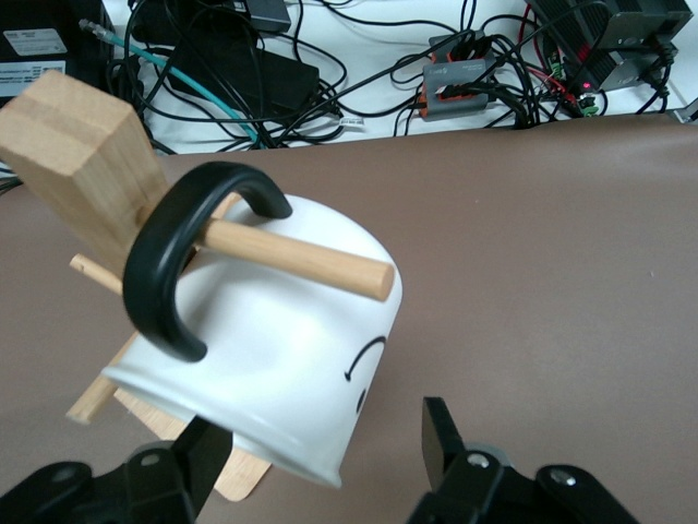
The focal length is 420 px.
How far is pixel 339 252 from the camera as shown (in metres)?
0.105

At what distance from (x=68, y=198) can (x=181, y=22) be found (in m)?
0.551

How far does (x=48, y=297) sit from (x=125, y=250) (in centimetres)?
37.2

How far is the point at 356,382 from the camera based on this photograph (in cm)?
15.0

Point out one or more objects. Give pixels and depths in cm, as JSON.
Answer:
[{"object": "cup", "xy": [272, 360], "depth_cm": 13.2}]

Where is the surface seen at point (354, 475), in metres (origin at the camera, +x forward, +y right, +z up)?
(0.386, 0.002, -0.191)

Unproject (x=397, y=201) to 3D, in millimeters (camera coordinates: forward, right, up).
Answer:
(515, 55, 79)

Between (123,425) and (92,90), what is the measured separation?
1.186ft

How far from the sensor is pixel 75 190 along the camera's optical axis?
0.336ft

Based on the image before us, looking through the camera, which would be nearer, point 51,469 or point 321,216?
point 51,469

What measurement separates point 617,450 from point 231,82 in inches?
23.43

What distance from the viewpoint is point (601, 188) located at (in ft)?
1.836

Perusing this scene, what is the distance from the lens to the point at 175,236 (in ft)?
0.358

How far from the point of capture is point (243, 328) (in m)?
0.133

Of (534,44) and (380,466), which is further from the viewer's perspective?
(534,44)

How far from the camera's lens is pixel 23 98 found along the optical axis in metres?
0.103

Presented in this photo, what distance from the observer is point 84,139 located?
0.330ft

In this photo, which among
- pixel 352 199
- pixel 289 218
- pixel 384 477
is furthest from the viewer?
pixel 352 199
